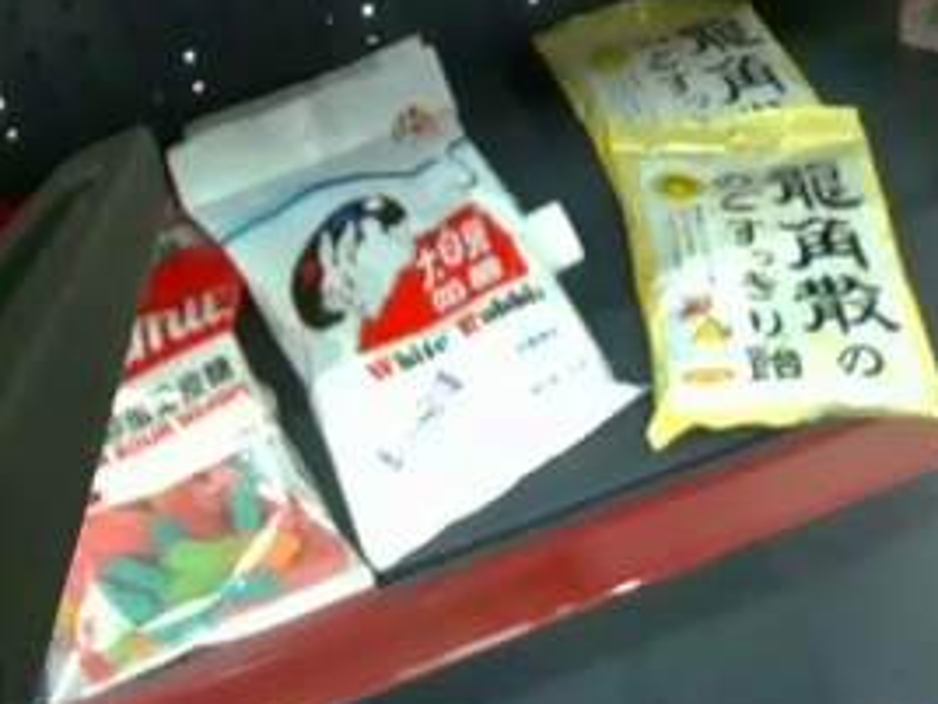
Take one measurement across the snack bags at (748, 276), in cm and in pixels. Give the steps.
Real size ≈ 12.5 cm
Opposite edges: (637, 291), (897, 258)
Size in pixels = √((897 - 637)² + (291 - 258)²) = 262 px
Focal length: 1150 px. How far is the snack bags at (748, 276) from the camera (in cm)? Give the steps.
Distance from the camera = focal length · real size / size in pixels = 1150 · 12.5 / 262 = 54.9 cm
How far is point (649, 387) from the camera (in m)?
0.52
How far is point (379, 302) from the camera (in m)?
0.51
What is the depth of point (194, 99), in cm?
61.7
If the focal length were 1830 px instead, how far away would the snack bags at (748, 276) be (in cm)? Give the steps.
Distance from the camera = focal length · real size / size in pixels = 1830 · 12.5 / 262 = 87.3 cm
